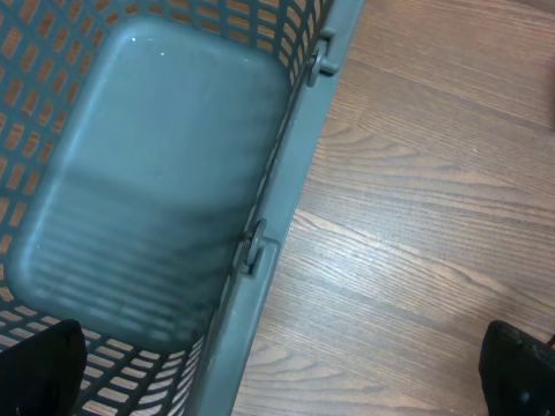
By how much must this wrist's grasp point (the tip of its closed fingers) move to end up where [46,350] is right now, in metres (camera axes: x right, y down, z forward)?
(-0.047, -0.005, -0.019)

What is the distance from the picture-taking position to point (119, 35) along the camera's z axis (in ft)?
1.44

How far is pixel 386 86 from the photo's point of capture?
1.577 ft

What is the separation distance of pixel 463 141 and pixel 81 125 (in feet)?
1.52

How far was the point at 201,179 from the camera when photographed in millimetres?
429

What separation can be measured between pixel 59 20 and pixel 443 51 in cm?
45.0

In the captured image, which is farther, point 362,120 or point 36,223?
point 362,120

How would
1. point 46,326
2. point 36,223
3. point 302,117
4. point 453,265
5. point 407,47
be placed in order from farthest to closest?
point 407,47, point 453,265, point 36,223, point 46,326, point 302,117

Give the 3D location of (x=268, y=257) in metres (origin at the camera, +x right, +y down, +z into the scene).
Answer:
(-0.004, 0.022, 0.168)

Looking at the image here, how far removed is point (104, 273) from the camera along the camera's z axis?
1.350ft

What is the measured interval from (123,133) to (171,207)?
104mm

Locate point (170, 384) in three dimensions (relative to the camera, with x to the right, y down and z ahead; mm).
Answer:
(-92, 151, 319)

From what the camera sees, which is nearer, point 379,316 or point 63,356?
point 63,356

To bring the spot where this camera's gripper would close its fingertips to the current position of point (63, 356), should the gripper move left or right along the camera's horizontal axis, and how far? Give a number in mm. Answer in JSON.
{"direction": "left", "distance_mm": 46}

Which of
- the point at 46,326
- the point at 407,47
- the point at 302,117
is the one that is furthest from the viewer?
the point at 407,47

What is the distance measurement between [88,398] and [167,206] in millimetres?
213

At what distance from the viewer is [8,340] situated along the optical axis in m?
0.31

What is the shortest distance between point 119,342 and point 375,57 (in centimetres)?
45.8

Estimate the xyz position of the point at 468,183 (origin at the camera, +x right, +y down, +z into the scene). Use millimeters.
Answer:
(239, -31, 467)

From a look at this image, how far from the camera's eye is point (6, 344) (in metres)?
0.30

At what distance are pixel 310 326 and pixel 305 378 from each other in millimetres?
58

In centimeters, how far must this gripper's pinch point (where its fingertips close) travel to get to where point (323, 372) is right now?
37.0

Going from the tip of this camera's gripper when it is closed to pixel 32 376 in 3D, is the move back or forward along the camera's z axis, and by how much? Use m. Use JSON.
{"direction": "back", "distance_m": 0.022}

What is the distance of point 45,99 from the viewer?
0.38 metres

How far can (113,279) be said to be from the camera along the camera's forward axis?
411 mm

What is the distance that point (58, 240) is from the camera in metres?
0.41

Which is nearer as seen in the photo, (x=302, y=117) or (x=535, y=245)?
(x=302, y=117)
